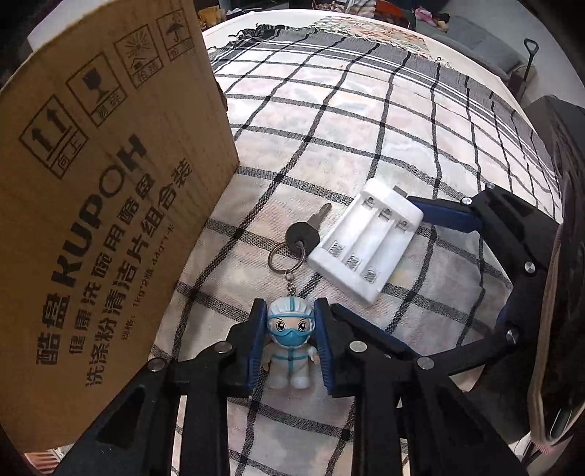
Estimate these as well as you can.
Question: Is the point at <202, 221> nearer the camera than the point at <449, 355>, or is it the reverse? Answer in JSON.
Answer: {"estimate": "point at <449, 355>"}

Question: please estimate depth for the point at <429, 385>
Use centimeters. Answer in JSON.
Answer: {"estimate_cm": 5.4}

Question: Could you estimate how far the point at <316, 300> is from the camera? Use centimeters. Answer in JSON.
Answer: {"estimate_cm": 11.5}

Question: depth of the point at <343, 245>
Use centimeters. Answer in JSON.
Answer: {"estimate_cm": 13.6}

